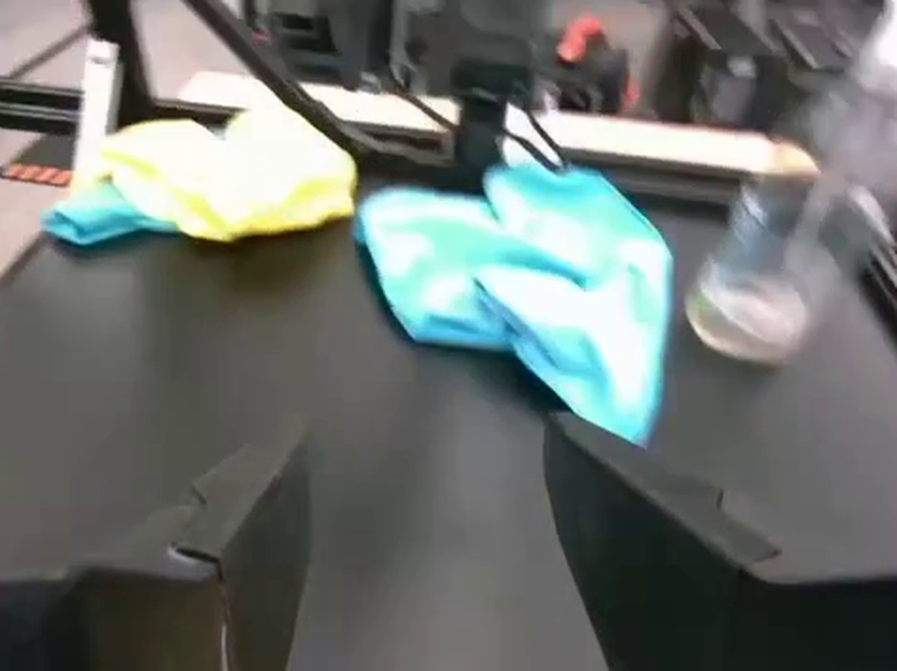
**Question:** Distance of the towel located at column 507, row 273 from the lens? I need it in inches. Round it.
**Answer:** 18 inches.

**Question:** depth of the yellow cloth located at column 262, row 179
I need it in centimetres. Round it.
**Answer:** 50 centimetres.

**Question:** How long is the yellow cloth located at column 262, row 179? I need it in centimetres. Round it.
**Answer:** 21 centimetres.

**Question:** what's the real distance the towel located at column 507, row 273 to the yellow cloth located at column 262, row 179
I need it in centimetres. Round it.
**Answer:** 21 centimetres.

